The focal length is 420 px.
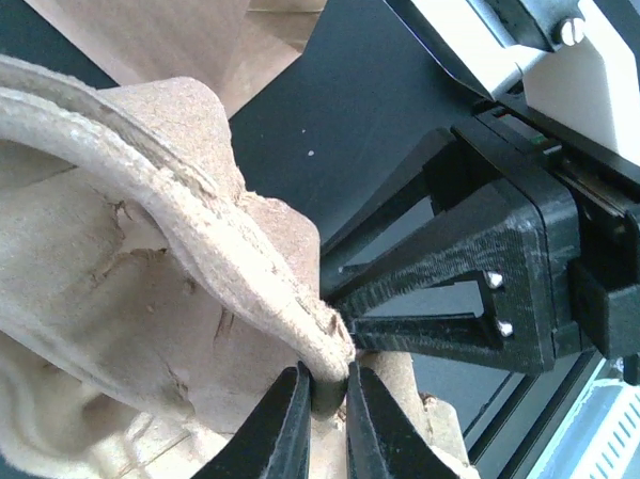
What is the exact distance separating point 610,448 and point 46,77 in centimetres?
42.6

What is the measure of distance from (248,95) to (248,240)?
9.28 inches

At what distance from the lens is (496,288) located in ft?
0.386

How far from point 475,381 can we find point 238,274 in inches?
10.89

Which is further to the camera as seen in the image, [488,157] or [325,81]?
[325,81]

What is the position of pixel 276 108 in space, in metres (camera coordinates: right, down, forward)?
(-0.031, -0.094, 0.301)

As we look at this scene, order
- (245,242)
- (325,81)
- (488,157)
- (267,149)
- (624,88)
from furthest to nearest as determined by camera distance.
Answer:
(325,81) → (267,149) → (488,157) → (624,88) → (245,242)

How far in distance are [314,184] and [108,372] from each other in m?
0.198

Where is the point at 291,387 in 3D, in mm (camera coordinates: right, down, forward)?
(-5, 28, 79)

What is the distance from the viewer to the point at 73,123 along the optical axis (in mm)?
74

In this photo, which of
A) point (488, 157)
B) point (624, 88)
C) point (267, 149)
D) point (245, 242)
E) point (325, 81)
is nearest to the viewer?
point (245, 242)

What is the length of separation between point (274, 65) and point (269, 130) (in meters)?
0.052

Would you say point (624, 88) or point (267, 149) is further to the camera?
point (267, 149)

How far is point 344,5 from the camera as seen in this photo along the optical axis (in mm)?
347

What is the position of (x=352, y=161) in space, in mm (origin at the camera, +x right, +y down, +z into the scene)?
(24, -58, 313)

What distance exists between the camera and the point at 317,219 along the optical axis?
291 millimetres

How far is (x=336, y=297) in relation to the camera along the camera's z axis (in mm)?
139

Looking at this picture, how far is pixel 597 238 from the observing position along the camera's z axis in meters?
0.106

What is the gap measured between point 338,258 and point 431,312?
165mm

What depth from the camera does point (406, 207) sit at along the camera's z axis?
0.156 meters

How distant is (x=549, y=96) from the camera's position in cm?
12.8

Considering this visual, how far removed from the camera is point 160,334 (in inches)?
5.24

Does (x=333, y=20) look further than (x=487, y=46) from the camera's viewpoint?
Yes
